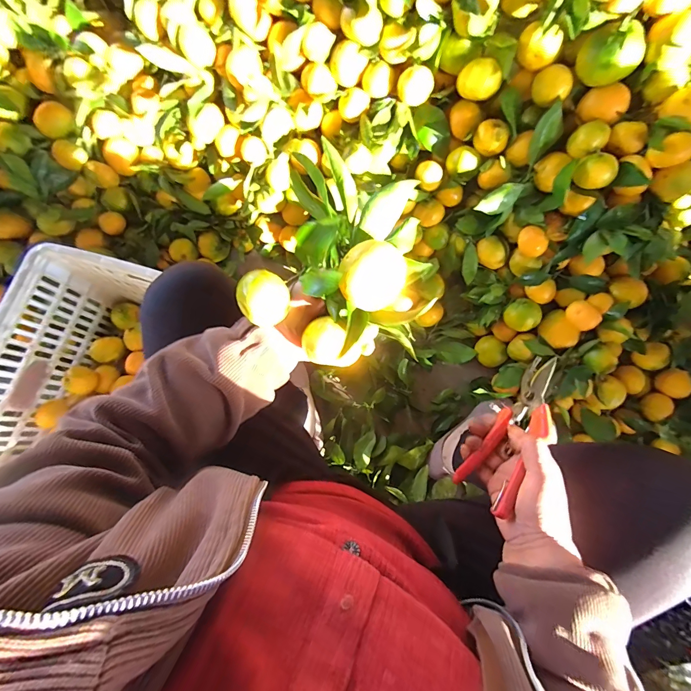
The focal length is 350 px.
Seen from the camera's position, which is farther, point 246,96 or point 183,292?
point 246,96

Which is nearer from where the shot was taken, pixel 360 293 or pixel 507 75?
pixel 360 293

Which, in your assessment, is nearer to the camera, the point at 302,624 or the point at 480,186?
the point at 302,624

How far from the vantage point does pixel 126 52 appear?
0.693m

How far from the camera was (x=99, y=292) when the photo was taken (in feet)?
2.473

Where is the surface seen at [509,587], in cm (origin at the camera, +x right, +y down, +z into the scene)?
(14.7, 21.7, 31.7)

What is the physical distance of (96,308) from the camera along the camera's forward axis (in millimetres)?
760

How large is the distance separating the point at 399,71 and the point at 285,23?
212 millimetres

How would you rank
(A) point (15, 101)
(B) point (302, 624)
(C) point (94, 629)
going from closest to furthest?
(C) point (94, 629) → (B) point (302, 624) → (A) point (15, 101)

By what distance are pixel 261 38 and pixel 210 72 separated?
113 mm

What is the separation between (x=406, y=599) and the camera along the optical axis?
215 mm

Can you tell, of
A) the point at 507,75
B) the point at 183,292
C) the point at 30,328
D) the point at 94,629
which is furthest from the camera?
the point at 30,328

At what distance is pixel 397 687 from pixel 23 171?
0.959 m

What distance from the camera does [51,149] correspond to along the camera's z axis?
2.378 feet

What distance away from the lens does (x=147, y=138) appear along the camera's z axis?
0.749 m

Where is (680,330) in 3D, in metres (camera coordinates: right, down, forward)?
(0.717, -0.033, 0.756)

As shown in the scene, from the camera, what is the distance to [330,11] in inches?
22.32

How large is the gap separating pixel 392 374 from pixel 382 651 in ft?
1.999

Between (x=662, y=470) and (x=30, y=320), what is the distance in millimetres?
937

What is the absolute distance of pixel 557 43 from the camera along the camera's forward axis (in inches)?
20.14

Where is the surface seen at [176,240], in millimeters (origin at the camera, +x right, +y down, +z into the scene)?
(-386, -240, 808)

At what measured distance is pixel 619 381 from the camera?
69.4 cm

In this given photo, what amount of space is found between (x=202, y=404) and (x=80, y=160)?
0.761 m
